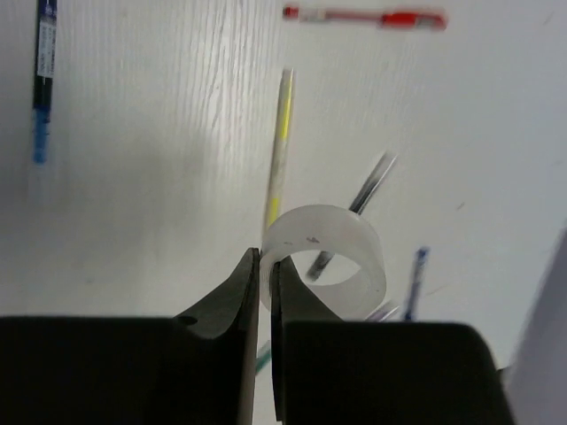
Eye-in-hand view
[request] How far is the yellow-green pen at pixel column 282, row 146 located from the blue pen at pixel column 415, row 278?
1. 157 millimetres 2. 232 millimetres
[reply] 2
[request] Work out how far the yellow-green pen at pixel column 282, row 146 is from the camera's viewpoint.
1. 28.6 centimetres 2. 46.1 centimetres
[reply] 1
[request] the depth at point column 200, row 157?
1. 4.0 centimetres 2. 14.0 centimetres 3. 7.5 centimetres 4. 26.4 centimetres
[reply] 4
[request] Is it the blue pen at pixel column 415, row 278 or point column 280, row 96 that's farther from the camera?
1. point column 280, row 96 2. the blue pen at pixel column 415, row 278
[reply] 2
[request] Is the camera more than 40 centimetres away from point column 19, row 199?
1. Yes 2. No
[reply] 2
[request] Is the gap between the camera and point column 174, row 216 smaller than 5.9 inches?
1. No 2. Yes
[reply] 1
